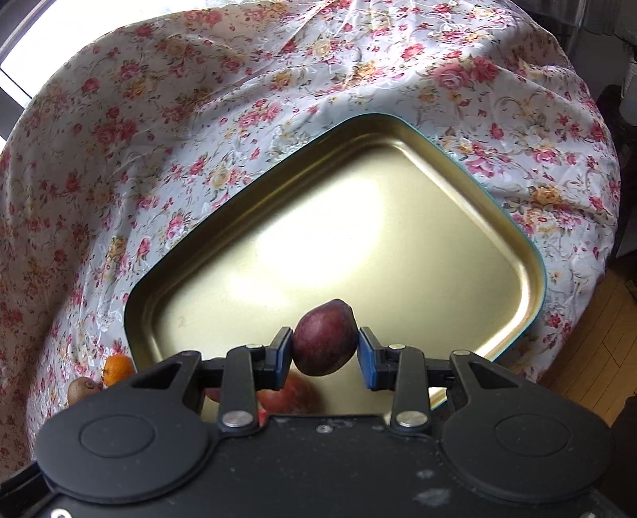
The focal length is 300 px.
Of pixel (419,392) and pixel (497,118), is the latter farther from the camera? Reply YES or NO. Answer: YES
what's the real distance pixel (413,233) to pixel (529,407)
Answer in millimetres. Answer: 172
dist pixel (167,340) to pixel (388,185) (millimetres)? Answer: 242
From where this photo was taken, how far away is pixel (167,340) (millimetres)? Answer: 245
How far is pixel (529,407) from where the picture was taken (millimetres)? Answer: 51
